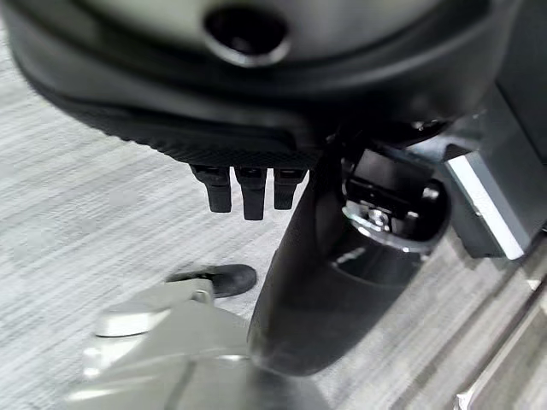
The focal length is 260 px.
Q1. depth of the point at column 249, row 284
A1. 56.5 cm

Q2. Please report the distance between the lens and the point at column 249, row 92.
A2. 5.6 cm

Q3. From the camera's point of view, is the point at column 202, row 149 more than 9.8 cm away?
A3. no

